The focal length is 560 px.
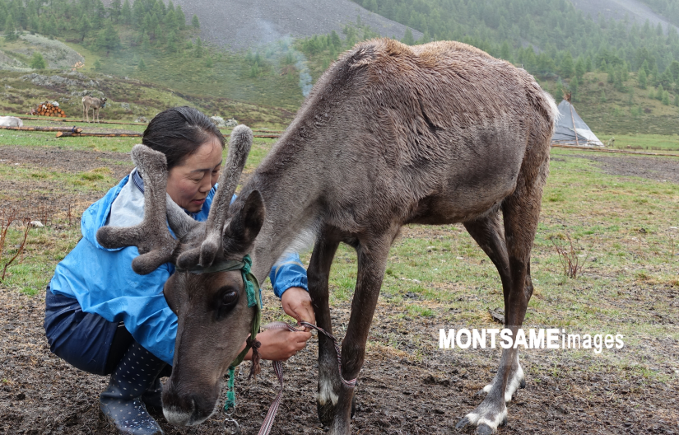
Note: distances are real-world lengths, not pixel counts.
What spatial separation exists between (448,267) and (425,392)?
171 inches

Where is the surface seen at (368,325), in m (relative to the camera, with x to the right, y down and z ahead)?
(0.20, 0.74, 3.86)

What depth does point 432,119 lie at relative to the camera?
161 inches

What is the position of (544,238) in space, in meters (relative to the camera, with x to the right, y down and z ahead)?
(4.09, 0.42, 11.15)

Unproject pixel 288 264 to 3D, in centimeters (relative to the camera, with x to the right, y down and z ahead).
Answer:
(-38, 34, 412)

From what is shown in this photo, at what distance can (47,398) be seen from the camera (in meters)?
3.92

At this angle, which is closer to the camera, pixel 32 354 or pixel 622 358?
pixel 32 354

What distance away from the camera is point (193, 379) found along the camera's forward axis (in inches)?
114

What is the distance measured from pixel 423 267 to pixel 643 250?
4.33m

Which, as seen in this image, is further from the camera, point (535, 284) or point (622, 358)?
point (535, 284)

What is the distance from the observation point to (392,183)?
374 cm

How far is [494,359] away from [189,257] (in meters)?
3.67

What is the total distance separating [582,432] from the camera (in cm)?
414

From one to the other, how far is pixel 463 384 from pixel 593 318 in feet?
8.44

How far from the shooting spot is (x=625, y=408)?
14.7 feet

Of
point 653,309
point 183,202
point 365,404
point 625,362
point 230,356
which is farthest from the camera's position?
point 653,309

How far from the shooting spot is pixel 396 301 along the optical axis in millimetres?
6984

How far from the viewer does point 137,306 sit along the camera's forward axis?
3.08m

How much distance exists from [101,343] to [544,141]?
13.0ft

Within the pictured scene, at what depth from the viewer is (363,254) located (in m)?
3.78

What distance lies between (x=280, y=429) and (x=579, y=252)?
25.0 feet

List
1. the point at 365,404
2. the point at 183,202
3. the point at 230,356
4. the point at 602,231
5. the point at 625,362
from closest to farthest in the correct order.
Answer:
the point at 230,356, the point at 183,202, the point at 365,404, the point at 625,362, the point at 602,231
